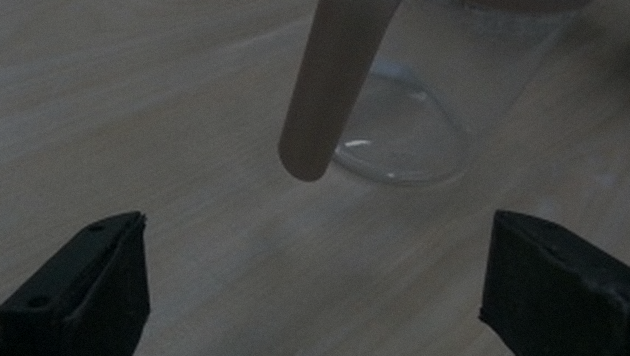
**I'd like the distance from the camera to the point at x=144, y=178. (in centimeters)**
roughly 16.3 cm

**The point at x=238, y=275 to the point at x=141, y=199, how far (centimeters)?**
roughly 4.3 cm

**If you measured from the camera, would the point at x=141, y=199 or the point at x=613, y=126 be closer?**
the point at x=141, y=199

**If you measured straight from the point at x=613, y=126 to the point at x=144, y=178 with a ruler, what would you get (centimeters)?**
roughly 22.3 cm

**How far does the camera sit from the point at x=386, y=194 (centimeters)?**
roughly 18.4 cm

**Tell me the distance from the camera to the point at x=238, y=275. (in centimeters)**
roughly 14.8 cm

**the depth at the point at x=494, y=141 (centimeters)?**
roughly 21.8 cm

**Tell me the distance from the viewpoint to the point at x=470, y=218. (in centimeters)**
roughly 18.6 cm

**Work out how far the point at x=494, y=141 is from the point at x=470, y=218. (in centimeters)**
roughly 4.9 cm

